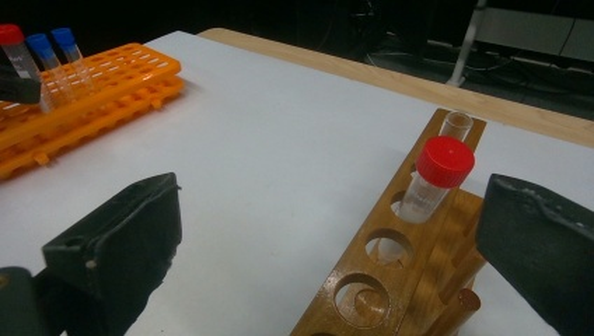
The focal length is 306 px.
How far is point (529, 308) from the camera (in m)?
0.202
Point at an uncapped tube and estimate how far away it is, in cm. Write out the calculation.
Position in the image: (457, 125)
Edge pixels: (445, 121), (469, 131)
Apparent size = sqrt((469 - 445)**2 + (131 - 121)**2) = 26 px
Real size ~ 1.4 cm
Depth = focal length * real size / apparent size = 306 * 1.4 / 26 = 16.5 cm
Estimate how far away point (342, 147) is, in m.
0.331
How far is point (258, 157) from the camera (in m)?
0.325
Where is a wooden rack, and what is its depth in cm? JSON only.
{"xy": [391, 279], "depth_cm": 13.3}
